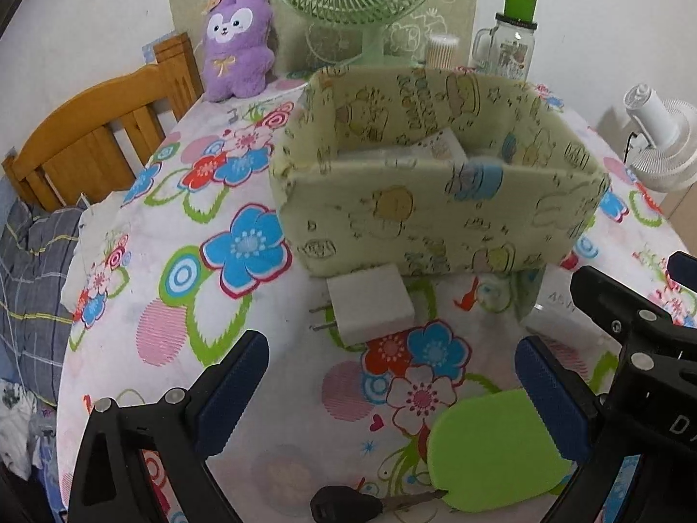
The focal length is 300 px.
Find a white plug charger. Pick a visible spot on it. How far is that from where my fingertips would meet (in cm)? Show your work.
Where the fingertips would meet: pixel (389, 325), depth ≈ 13.1 cm
White plug charger: pixel (370, 304), depth ≈ 17.0 cm
Ahead = object depth - fingertip depth = 17.0 - 13.1 = 3.9 cm
Right of the fingertips ≈ -1.1 cm
Down from the fingertips ≈ -0.2 cm
Distance = √(ahead² + right² + down²) = √(3.9² + (-1.1)² + (-0.2)²) = 4.1 cm
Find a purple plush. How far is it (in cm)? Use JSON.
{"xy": [236, 40], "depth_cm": 34.4}
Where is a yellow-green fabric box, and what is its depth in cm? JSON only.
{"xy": [435, 220], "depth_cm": 15.6}
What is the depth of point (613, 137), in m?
0.684
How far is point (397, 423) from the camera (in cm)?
15.0
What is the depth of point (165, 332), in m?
0.173
